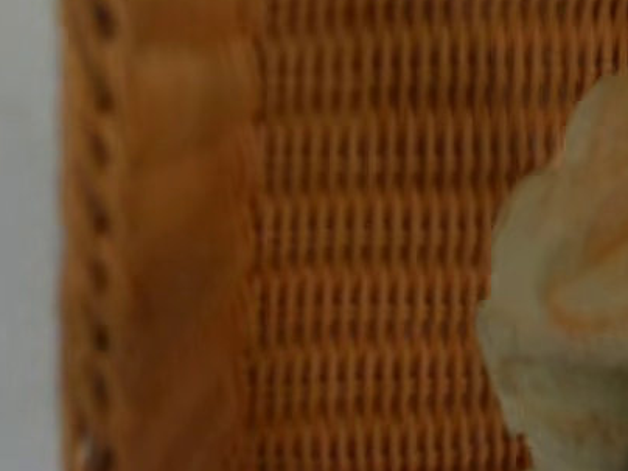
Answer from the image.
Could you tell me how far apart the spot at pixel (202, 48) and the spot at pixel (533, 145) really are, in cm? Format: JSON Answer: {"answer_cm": 10.3}
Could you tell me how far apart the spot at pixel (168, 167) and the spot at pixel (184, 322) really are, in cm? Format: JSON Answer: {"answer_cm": 4.2}
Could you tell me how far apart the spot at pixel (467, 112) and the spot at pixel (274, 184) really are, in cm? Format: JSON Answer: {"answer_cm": 6.1}
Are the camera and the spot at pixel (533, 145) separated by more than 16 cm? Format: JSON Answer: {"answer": true}
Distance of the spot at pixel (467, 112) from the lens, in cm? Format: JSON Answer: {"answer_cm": 28.0}
